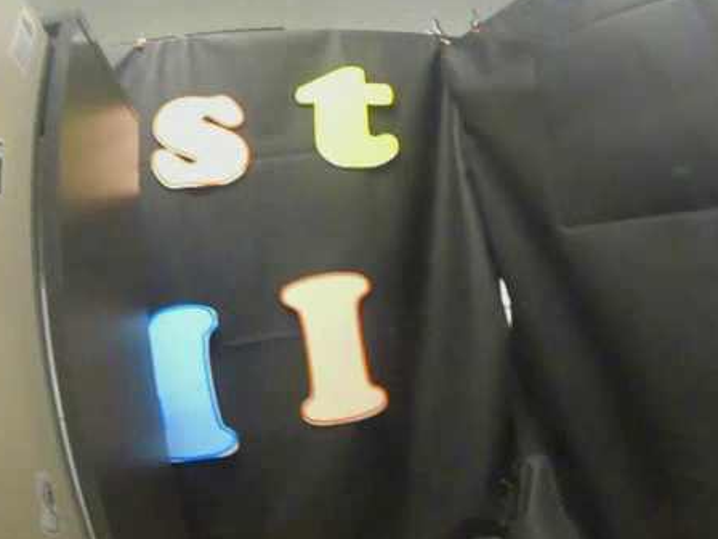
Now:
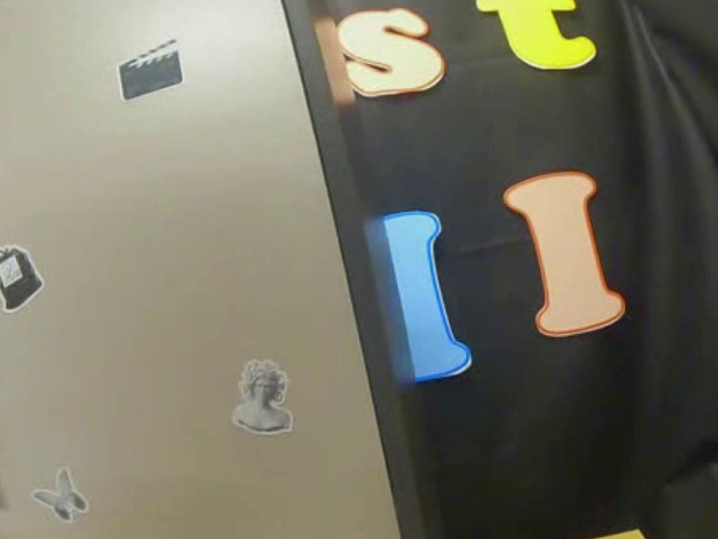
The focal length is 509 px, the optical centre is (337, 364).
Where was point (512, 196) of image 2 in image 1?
[288, 293]
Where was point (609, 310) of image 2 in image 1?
[372, 402]
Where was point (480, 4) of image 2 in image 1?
[298, 95]
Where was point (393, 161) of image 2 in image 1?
[181, 254]
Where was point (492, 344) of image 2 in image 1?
[259, 430]
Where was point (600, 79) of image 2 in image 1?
[397, 178]
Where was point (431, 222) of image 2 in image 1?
[209, 315]
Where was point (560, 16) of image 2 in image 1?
[374, 111]
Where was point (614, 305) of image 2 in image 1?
[377, 398]
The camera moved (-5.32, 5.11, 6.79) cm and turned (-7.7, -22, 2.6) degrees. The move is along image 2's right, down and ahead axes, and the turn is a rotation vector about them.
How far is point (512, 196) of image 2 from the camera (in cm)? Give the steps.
Same point in image 1: (288, 293)
Lens distortion: too large to triangulate
Depth by eye ~ 80.6 cm
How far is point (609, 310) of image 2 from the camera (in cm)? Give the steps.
Same point in image 1: (372, 402)
Lens distortion: too large to triangulate
Depth by eye ~ 81.6 cm
